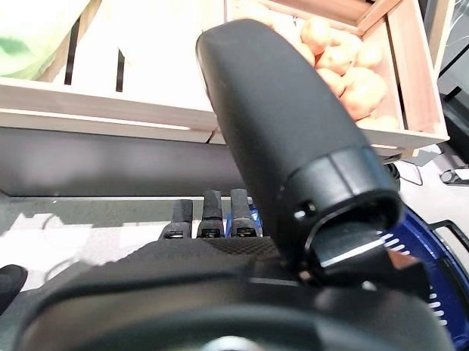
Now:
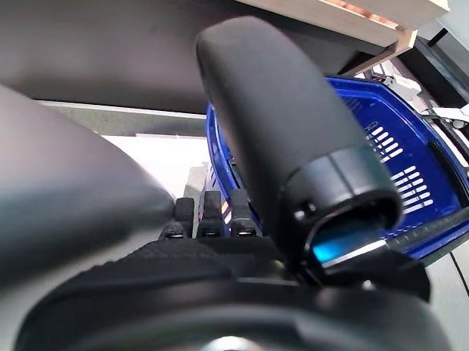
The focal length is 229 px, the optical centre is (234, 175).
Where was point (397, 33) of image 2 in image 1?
[399, 150]
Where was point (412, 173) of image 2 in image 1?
hidden
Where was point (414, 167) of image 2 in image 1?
hidden
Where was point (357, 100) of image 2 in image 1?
hidden
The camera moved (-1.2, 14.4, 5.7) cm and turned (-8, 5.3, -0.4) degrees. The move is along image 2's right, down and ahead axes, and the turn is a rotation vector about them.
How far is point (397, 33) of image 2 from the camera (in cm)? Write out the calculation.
Match in image 1: (399, 150)
Lens distortion: small
Without the rotation = (399, 150) rotated by (8, -5.3, 0.4) degrees = (372, 120)
Shift in y = 120 - 33 = 87 px
Pixels from centre = 120 - 175 = -55 px
Depth = (focal length * move down - pixels from centre * move ahead) / shift = (229 * 14.4 - (-55) * 5.7) / 87 = (3297.6 - (-313.5)) / 87 = 3611.1 / 87 = 41.5 cm
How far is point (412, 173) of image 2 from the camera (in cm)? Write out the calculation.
Match in image 1: hidden, so can't triangulate
Depth ≈ 33.5 cm
